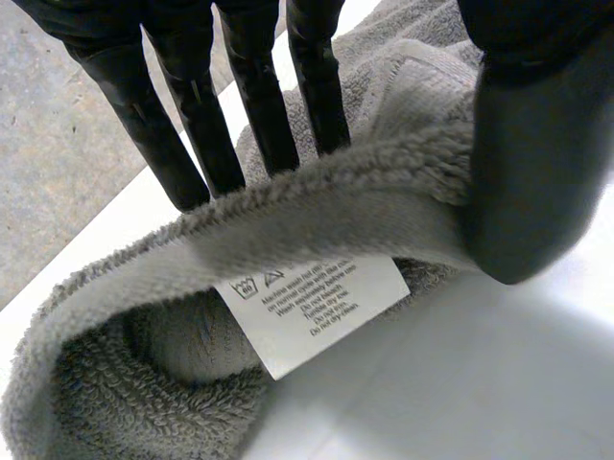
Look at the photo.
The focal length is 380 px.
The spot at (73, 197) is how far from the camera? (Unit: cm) 53.1 cm
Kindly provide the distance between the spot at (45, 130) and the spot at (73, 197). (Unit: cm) 9.4 cm
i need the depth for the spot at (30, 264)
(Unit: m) 0.525 m
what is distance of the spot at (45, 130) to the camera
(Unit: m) 0.495 m
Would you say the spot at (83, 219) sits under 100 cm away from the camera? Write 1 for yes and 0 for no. 1
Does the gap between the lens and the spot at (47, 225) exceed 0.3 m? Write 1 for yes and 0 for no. 1
